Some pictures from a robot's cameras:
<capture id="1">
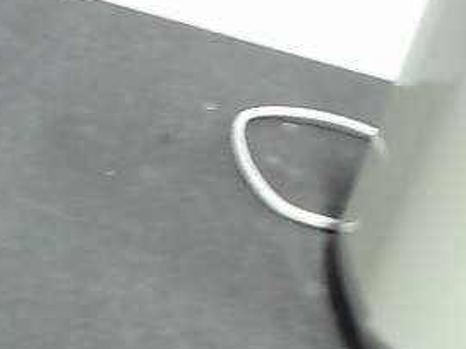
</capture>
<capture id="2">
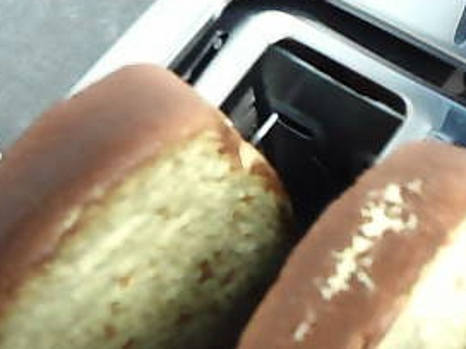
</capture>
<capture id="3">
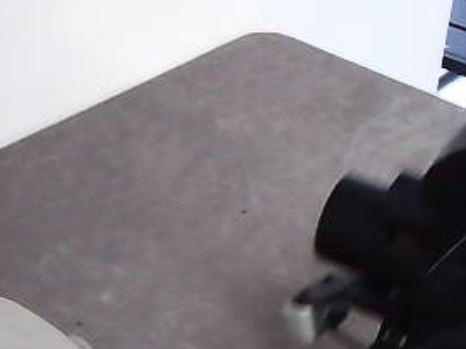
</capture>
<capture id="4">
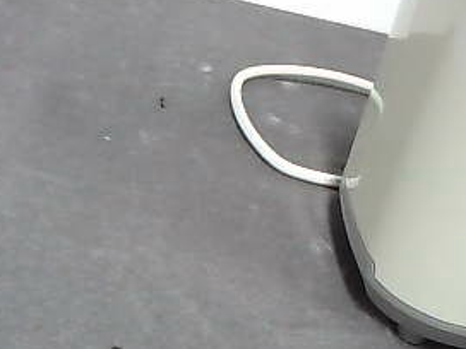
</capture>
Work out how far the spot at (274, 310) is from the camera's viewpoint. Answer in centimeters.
35.5 centimeters.

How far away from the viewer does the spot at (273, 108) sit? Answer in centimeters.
56.7 centimeters.

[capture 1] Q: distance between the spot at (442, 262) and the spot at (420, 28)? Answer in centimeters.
12.7 centimeters.

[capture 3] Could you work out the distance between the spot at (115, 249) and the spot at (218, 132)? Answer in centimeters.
25.1 centimeters.

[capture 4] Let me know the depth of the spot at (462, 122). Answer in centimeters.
30.3 centimeters.

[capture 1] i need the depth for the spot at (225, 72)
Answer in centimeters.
69.0 centimeters.

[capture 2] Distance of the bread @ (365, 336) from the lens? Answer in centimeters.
10.6 centimeters.

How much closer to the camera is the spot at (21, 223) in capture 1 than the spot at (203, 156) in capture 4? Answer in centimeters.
7.4 centimeters.

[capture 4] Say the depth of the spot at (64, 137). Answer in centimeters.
45.8 centimeters.

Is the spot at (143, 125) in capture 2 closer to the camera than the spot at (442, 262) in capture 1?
Yes.

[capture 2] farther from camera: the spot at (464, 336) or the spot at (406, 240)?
The spot at (464, 336).

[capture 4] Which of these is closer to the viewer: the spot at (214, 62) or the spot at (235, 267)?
The spot at (235, 267).

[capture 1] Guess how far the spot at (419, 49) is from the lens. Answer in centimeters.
37.0 centimeters.

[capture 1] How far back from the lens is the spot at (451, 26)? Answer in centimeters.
32.6 centimeters.

